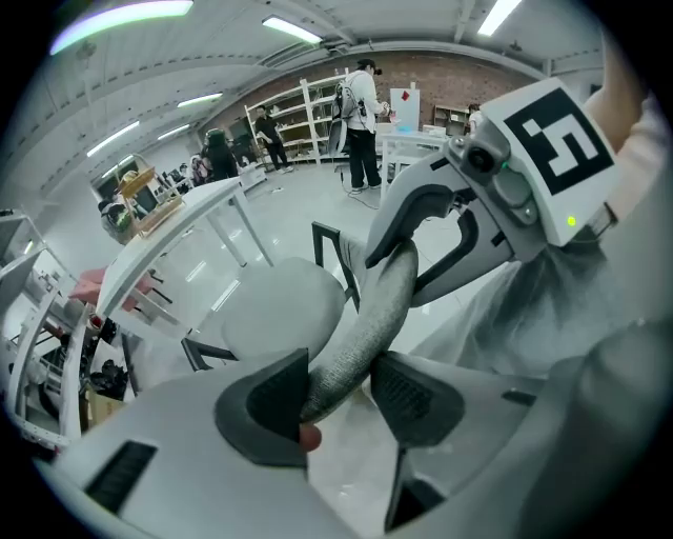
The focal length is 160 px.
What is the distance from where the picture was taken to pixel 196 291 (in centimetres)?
123.5

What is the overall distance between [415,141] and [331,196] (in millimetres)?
1298

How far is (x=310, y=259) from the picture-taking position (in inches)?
51.66

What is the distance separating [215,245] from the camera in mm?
1704

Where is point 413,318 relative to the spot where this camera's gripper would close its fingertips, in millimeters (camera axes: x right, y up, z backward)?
(457, -236, -782)

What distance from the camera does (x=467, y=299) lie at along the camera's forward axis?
0.907m

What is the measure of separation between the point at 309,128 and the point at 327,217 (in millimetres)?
3163

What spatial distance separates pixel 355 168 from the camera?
190.9cm

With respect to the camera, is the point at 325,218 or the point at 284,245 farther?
the point at 325,218

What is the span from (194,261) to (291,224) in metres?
1.335

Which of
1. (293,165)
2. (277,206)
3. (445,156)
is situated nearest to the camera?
(445,156)

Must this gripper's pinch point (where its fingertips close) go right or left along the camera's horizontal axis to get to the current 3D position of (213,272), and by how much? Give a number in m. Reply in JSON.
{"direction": "left", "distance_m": 1.273}

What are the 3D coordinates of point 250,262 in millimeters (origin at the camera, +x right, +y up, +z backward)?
(-822, 81, -1385)

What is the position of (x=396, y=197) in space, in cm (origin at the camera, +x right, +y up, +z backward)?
(4.8, 6.0, -11.7)

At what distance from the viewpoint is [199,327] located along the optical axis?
3.195ft

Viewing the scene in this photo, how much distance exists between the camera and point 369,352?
103 mm

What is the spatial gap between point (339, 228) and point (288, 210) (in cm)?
88.3

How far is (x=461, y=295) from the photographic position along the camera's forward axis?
935 mm

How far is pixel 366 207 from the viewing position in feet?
5.757

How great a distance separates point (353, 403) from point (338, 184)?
2656 millimetres

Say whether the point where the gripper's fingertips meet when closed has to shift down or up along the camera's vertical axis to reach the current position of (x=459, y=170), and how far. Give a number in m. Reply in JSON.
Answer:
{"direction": "up", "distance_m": 0.129}

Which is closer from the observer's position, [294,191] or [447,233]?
[447,233]

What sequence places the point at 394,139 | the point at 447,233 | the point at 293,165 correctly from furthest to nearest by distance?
1. the point at 293,165
2. the point at 447,233
3. the point at 394,139

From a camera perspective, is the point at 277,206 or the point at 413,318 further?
the point at 277,206

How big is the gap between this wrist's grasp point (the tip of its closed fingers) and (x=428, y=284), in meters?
0.081

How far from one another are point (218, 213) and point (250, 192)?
2.628 feet

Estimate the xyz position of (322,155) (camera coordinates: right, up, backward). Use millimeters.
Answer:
(-387, 2921, -3449)
